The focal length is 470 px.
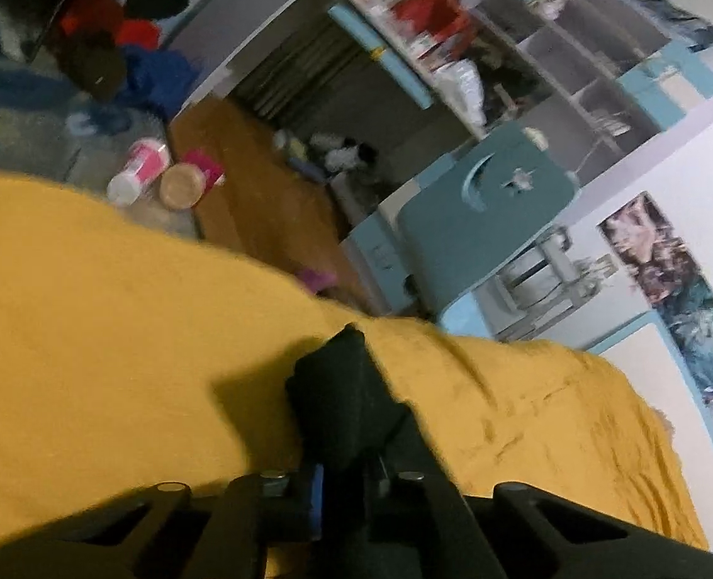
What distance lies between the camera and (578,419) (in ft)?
3.408

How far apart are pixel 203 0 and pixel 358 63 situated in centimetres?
82.0

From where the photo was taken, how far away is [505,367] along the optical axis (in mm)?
663

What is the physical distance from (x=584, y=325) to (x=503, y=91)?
1251 mm

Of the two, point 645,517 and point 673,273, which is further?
point 673,273

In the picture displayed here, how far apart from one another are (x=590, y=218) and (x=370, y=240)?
1.048 m

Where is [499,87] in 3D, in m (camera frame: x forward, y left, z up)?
(2.262, -0.754, 1.089)

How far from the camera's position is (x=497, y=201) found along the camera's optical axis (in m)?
1.106

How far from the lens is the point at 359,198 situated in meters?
2.317

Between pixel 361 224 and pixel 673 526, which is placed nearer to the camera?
pixel 673 526

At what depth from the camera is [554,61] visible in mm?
2047

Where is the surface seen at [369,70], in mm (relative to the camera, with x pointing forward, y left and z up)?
(2197, -69, 1107)

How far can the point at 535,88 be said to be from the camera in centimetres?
221.4

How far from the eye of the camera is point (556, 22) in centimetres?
199.4

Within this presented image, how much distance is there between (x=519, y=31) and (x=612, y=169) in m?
1.000

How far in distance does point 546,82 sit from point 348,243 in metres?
1.301

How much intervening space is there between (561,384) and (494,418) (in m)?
0.646

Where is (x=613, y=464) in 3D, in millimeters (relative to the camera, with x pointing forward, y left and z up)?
(1204, -787, -509)

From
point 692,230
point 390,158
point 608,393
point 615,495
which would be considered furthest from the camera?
point 390,158

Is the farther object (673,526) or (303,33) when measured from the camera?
(303,33)

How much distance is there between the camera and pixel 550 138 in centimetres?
203.4

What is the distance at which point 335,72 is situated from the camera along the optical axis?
2.177m

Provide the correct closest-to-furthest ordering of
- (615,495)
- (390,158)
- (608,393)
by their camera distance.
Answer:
(615,495) → (608,393) → (390,158)
